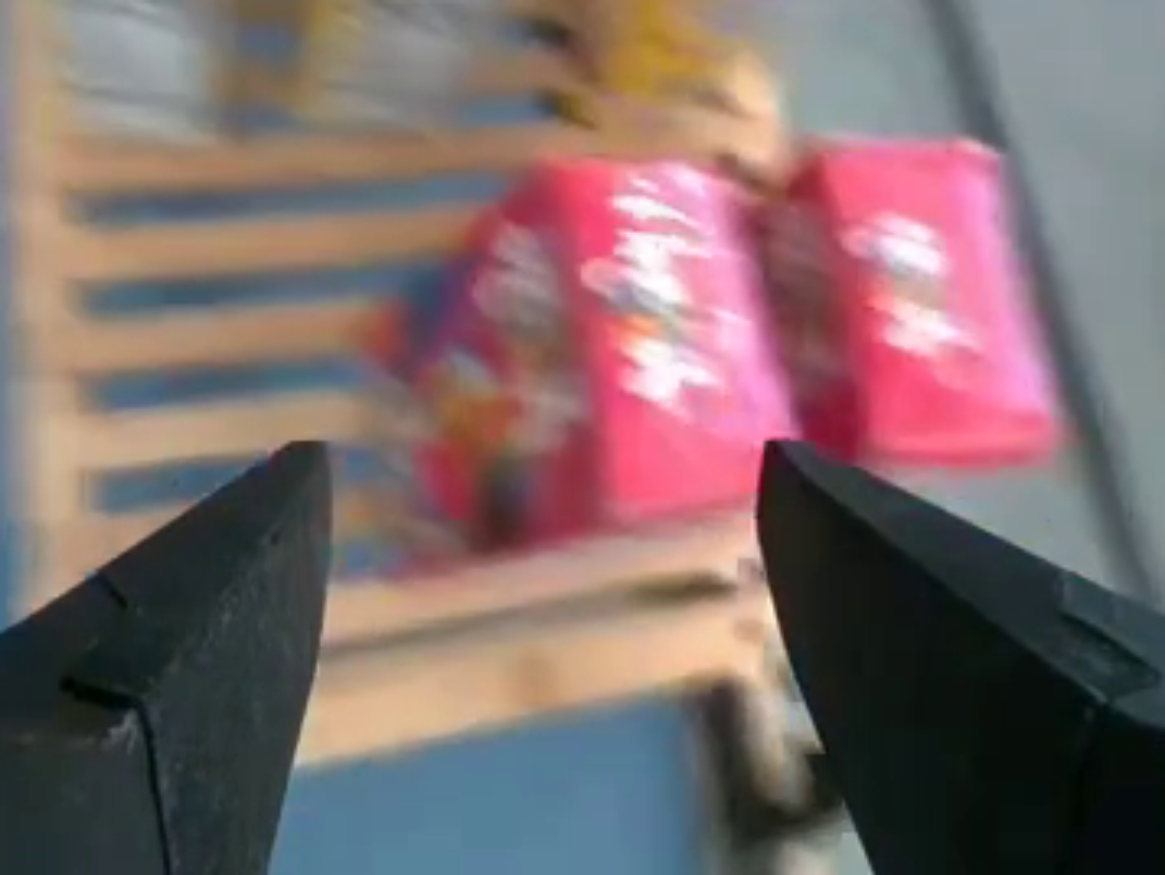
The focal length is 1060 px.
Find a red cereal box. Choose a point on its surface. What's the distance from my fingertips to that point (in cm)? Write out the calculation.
Where the fingertips would meet: at (567, 501), depth ≈ 10.9 cm
Red cereal box: at (908, 328), depth ≈ 21.1 cm
Ahead = object depth - fingertip depth = 21.1 - 10.9 = 10.2 cm
Right of the fingertips ≈ 7.8 cm
Down from the fingertips ≈ -1.7 cm
Distance = √(ahead² + right² + down²) = √(10.2² + 7.8² + (-1.7)²) = 13.0 cm
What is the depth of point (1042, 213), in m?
1.81
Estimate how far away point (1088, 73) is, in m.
1.92
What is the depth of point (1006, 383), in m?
0.21
